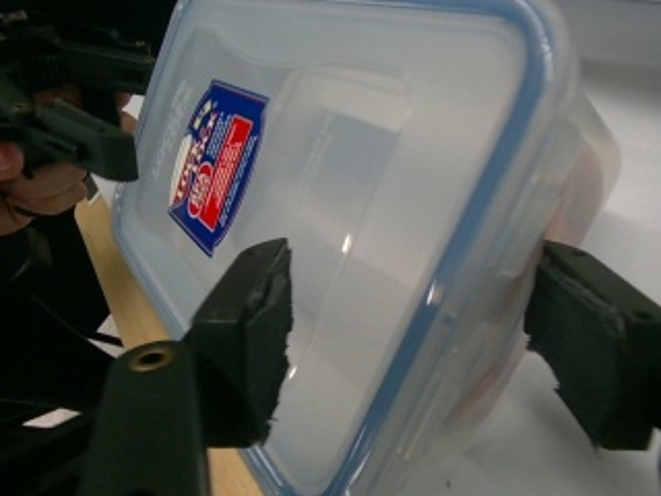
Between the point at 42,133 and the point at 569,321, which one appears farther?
the point at 42,133

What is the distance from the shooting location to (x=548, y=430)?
0.434 feet

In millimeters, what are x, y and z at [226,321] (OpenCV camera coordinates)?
(-15, 11, 69)

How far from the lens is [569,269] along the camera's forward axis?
0.082 meters

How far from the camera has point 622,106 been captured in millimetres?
157

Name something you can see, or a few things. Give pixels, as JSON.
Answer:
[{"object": "container", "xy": [348, 156]}]

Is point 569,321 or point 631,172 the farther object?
point 631,172

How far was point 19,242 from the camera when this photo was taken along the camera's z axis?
40.6 cm

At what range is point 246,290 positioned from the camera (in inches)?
3.06

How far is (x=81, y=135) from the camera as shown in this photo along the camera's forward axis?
0.629ft

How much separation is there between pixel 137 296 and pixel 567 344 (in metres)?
0.330

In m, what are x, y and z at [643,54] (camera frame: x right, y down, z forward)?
(0.120, -0.074, 0.161)

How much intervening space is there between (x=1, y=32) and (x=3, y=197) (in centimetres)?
9.4

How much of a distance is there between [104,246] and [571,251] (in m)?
0.417

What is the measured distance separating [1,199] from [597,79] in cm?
32.4

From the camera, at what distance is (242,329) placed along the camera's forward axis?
70 mm

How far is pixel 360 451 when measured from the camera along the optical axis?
3.49 inches

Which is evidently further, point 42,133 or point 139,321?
point 139,321
